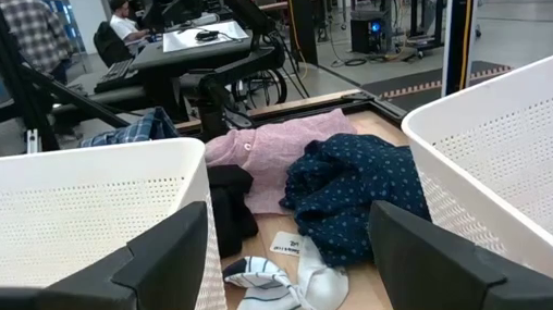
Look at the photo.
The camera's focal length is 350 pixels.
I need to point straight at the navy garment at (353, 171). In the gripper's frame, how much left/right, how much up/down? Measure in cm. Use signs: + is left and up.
[-10.9, -11.1]

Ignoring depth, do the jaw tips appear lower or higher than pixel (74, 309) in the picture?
higher

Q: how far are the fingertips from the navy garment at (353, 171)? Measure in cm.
34.0

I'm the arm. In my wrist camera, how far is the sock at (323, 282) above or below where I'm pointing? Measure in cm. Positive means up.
-20.2

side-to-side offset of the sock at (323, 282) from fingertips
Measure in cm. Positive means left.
-6.3

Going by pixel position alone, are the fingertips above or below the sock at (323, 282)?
above

